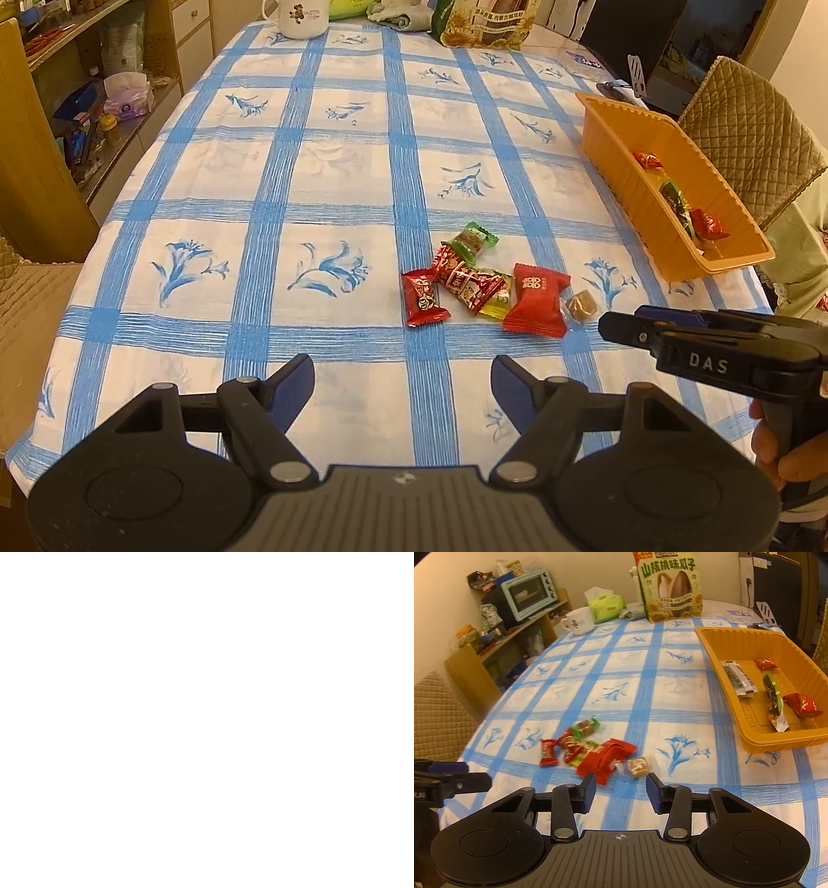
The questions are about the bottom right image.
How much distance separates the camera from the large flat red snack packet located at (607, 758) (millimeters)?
222 mm
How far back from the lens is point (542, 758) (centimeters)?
26.2 cm
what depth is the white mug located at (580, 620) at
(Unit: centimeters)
55.6 cm
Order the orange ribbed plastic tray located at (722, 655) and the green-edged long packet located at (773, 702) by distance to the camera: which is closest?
The green-edged long packet
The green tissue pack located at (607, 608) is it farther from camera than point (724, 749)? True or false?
True
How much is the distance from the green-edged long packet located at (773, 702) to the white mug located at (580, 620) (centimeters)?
58.9 cm
